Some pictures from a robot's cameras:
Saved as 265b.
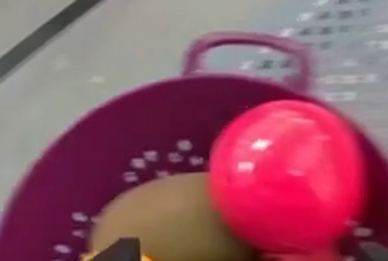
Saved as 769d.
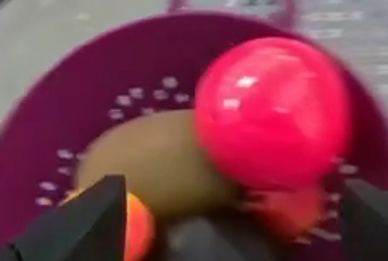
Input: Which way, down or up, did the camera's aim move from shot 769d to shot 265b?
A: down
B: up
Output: B
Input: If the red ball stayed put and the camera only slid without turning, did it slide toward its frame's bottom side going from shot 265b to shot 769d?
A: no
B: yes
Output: B
